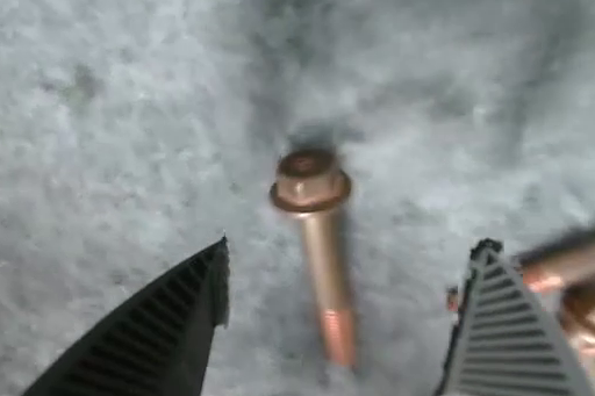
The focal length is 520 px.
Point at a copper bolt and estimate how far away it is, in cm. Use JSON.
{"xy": [571, 267], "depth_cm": 15.3}
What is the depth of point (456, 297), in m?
0.17
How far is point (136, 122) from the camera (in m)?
0.13
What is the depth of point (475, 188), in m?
0.15
